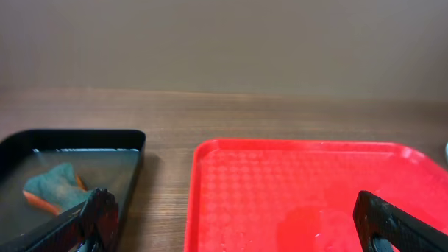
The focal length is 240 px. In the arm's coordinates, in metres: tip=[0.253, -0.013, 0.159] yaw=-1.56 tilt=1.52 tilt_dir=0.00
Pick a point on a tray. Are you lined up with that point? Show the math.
Tray: at (275, 188)
Going straight down, the gripper lands: below the picture
Offset right in the picture ~ 0.072 m
Offset up in the picture ~ 0.184 m
Picture right, in the arm's axes = (cos(yaw), sin(yaw)) = (cos(-1.56), sin(-1.56)) = (0.011, -1.000)
Picture up, in the arm's axes = (-sin(yaw), cos(yaw)) = (1.000, 0.011)
Move = offset right * picture right + offset up * picture up = 0.072 * (0.011, -1.000) + 0.184 * (1.000, 0.011) = (0.185, -0.070) m
New position = tip + move = (0.253, -0.013) + (0.185, -0.070) = (0.438, -0.083) m
Distance to move = sqrt(0.185**2 + (-0.070)**2) = 0.198 m
Lined up (within 0.02 m)? 0.198 >= 0.02, so no
